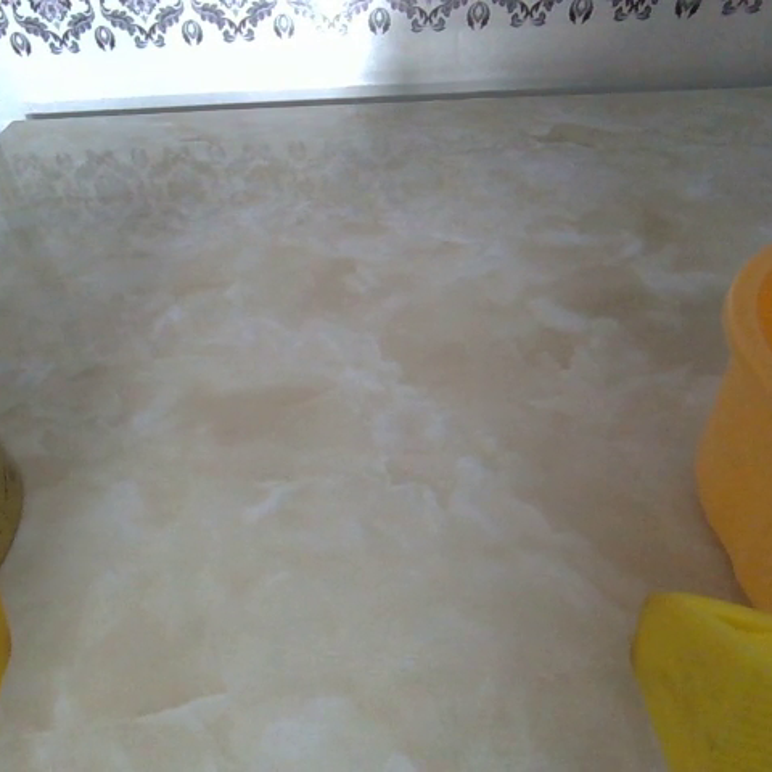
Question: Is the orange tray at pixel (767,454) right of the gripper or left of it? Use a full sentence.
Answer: For alignment with the orange tray at pixel (767,454), the direction of travel is right.

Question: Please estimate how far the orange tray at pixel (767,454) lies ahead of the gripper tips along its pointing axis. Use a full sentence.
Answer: To be level with the orange tray at pixel (767,454), the gripper must still advance 4.4 cm.

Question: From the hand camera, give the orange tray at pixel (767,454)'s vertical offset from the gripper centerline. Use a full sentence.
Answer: The up/down move of the end effector in its own frame that lines it up with the orange tray at pixel (767,454) is 0.2 cm up.

